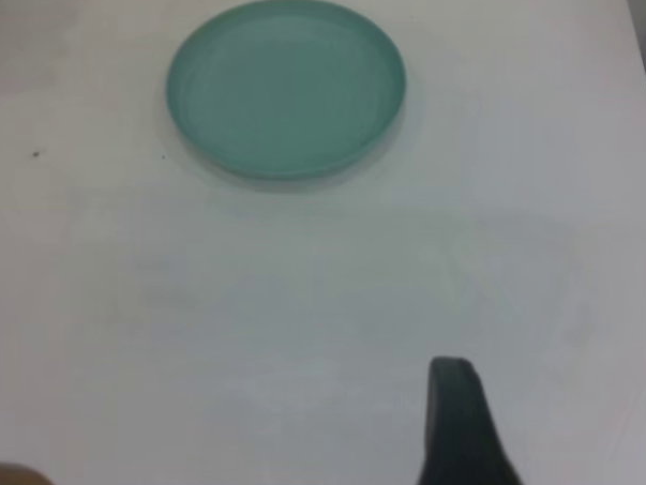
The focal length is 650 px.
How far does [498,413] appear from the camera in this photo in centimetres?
43.1

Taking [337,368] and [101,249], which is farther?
[101,249]

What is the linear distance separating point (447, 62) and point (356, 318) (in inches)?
10.46

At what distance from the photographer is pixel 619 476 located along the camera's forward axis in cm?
41.1

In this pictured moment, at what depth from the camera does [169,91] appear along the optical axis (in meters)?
0.553

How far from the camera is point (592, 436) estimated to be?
0.423m

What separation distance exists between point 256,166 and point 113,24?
224 mm

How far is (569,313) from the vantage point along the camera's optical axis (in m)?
0.466

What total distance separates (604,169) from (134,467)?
41.6 cm

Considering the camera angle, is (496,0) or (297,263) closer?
(297,263)

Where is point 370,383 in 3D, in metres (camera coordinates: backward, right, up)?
(-0.441, 0.032, -0.096)

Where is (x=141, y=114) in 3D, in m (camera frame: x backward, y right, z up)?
(-0.564, -0.156, 0.111)

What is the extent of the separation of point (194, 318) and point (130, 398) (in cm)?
6.9

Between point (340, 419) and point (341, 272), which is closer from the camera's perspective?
point (340, 419)

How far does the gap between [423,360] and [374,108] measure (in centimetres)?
22.4

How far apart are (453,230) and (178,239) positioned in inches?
8.33

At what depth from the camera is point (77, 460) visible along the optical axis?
1.371ft

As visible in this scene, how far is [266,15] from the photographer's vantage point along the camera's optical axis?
2.001 ft

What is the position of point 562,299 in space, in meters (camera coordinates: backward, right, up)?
(-0.472, 0.172, -0.041)

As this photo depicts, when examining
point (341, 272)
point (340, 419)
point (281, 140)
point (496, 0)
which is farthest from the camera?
point (496, 0)

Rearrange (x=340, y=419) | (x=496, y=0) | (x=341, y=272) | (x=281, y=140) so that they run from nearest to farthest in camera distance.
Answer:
(x=340, y=419) < (x=341, y=272) < (x=281, y=140) < (x=496, y=0)

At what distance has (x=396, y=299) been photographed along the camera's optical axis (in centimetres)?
47.3

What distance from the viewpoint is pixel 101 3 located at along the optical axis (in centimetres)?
63.5
